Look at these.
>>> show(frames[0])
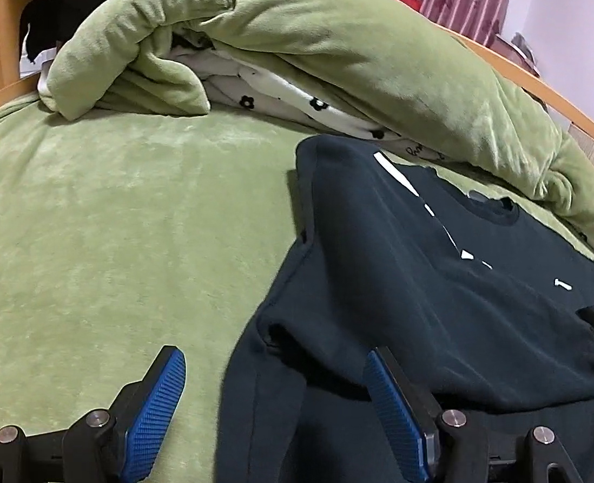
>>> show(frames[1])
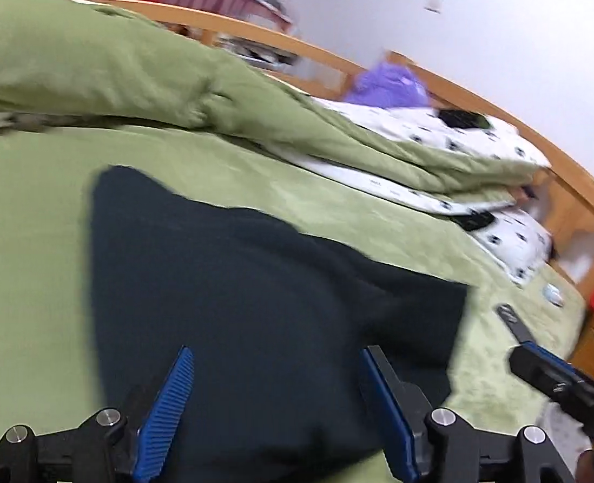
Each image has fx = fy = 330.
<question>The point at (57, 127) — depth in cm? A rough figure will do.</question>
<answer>Around 46 cm.</answer>
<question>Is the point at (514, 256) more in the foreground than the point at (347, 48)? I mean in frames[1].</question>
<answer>Yes.</answer>
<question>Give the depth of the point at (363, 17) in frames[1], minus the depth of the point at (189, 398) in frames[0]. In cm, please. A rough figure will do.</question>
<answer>137 cm.</answer>
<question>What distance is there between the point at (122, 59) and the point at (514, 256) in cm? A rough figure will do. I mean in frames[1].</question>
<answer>Around 98 cm.</answer>
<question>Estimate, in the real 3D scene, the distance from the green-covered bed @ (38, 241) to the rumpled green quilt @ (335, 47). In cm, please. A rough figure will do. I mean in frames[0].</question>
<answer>Around 41 cm.</answer>
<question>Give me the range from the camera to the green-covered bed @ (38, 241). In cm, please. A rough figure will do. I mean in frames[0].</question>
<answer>Around 21 cm.</answer>
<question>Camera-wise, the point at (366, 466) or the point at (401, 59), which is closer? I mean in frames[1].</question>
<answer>The point at (366, 466).</answer>
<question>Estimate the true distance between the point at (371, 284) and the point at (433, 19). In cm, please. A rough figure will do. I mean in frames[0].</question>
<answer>Around 236 cm.</answer>
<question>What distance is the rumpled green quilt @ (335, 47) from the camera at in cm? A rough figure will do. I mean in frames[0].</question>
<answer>Around 39 cm.</answer>
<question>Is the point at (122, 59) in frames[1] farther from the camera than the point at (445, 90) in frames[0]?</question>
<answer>Yes.</answer>
